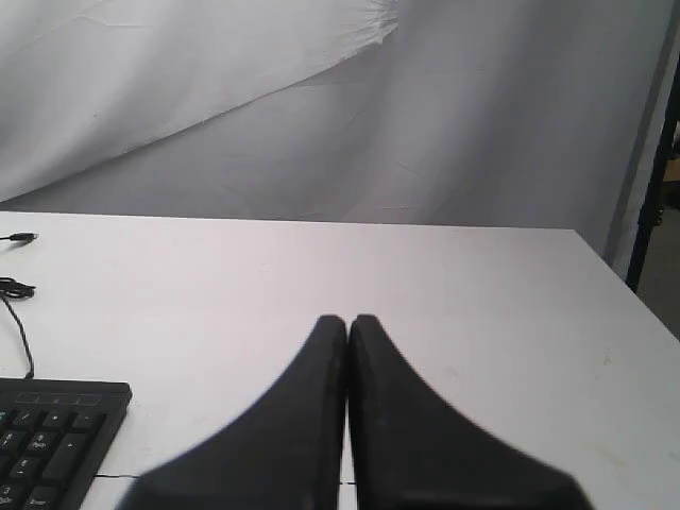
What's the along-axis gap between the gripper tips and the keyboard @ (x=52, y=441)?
around 16.0 centimeters

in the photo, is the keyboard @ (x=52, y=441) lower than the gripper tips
yes

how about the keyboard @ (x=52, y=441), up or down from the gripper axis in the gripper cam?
down

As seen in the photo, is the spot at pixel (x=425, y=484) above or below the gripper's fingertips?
below

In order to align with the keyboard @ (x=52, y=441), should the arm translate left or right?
left

